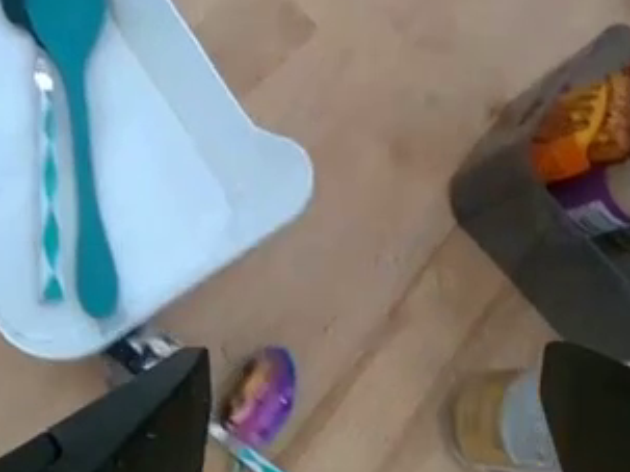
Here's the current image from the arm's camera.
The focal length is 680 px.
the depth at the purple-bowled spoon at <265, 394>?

318 mm

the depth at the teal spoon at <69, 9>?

319 mm

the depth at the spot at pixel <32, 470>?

65 mm

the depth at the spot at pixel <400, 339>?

381 mm

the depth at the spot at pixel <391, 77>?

418 mm

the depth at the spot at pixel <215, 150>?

333 mm

